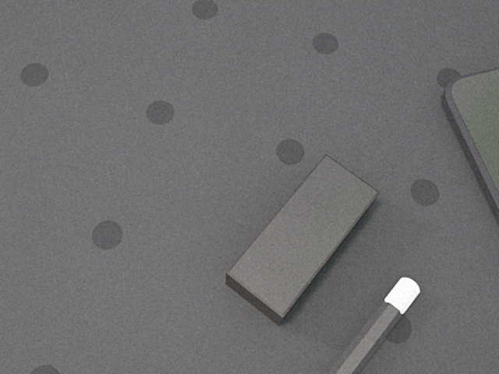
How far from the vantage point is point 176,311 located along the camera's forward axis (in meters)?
0.219

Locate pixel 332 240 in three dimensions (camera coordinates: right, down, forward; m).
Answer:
(0.029, 0.018, 0.214)

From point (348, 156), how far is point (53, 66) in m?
0.126

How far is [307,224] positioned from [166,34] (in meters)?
0.107

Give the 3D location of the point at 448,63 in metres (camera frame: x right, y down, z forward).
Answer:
(0.085, -0.053, 0.265)

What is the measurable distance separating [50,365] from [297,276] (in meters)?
0.089

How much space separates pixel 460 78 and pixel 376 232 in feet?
0.246

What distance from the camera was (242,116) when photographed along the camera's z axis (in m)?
0.251

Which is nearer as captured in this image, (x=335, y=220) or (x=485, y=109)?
(x=335, y=220)

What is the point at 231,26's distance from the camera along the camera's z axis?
26.8 cm

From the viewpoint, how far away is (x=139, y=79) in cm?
25.5

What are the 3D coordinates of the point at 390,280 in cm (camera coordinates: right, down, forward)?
(5.1, 3.4, 22.7)

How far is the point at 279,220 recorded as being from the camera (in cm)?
21.6

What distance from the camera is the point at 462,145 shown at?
0.809 feet

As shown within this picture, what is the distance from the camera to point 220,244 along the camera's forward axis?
22.9 cm

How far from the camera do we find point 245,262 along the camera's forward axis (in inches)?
8.24

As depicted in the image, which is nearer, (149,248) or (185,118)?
(149,248)

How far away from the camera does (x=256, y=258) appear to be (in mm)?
210

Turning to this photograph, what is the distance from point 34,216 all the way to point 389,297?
5.21 inches
